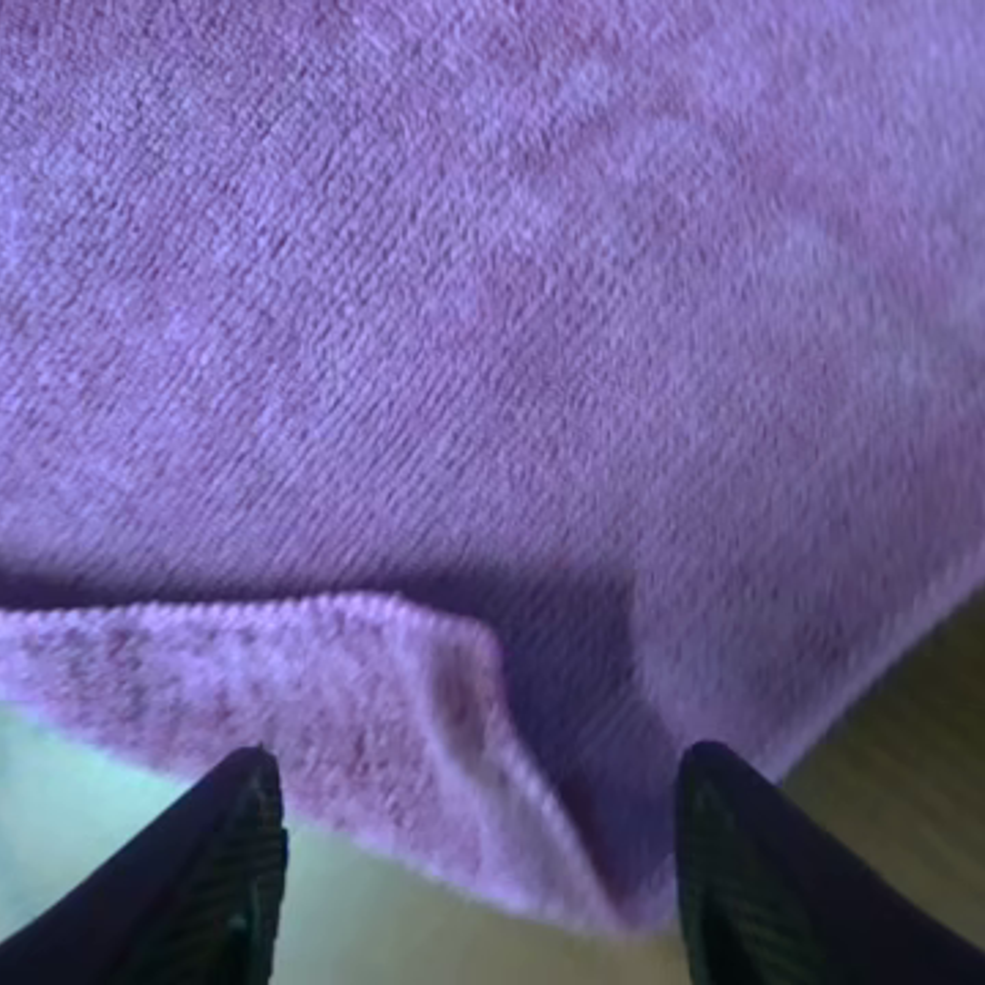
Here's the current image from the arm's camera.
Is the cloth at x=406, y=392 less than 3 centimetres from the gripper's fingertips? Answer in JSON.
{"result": false}
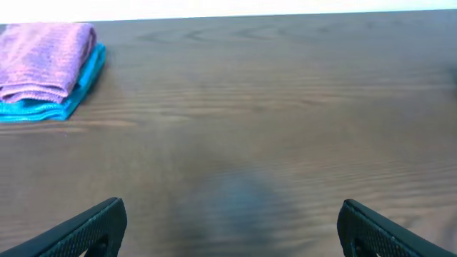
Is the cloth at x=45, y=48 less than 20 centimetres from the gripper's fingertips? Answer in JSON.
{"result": false}
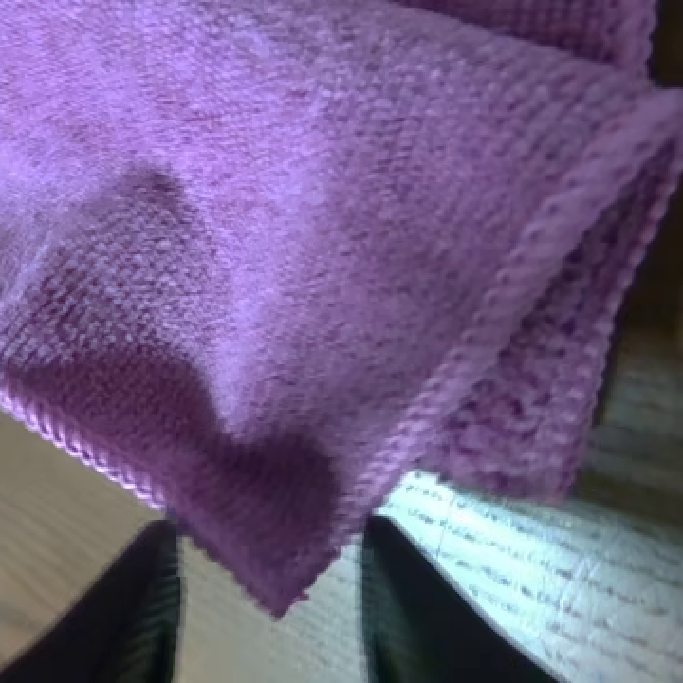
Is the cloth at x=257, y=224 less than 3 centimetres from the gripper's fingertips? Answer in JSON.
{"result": false}
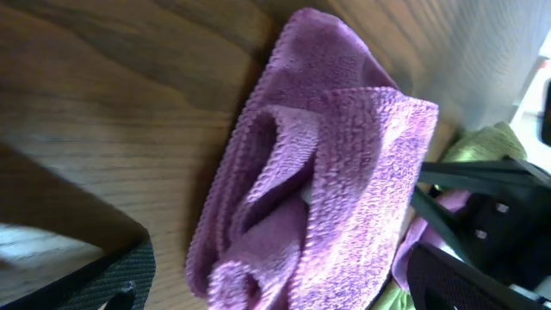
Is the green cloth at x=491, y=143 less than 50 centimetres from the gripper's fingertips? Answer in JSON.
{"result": true}
